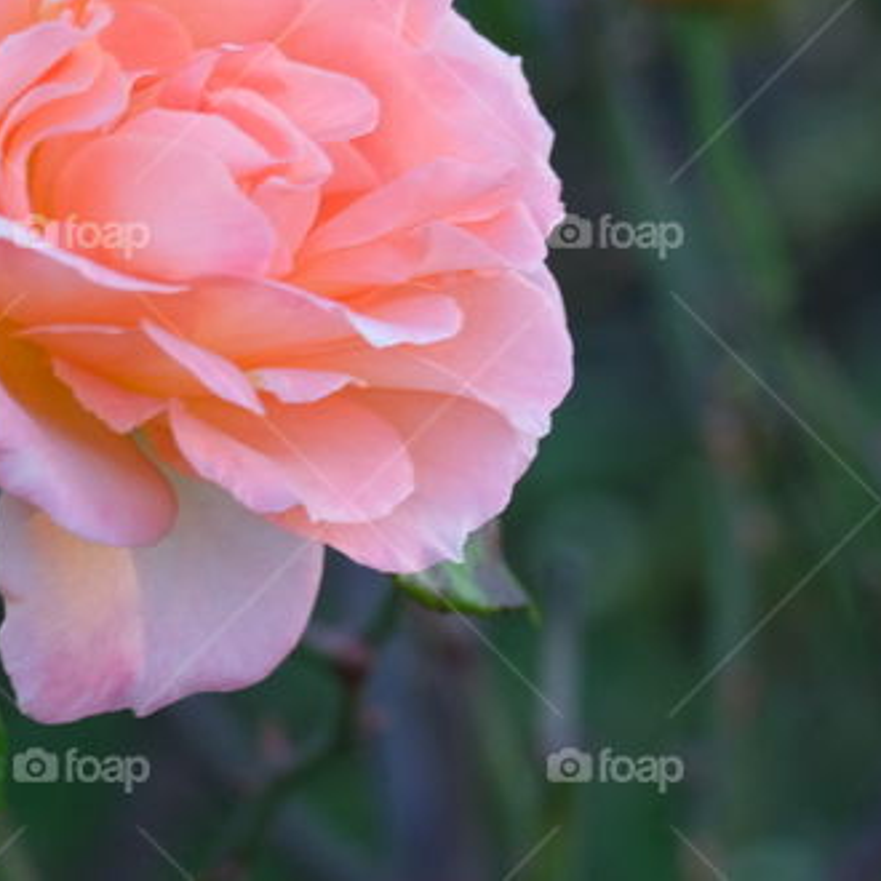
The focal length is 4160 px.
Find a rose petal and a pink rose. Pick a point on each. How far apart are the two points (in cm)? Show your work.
Rose petal: at (148, 607), depth ≈ 43.1 cm
Pink rose: at (150, 230), depth ≈ 42.3 cm
Difference in the image plane ≈ 3.9 cm
Depth difference = 43.1 - 42.3 = 0.8 cm
Straight-line distance = √(difference in the image plane² + depth difference²) = √(3.9² + 0.8²) = 4.0 cm
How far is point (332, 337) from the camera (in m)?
0.423
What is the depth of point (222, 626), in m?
0.431
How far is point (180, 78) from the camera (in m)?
0.436
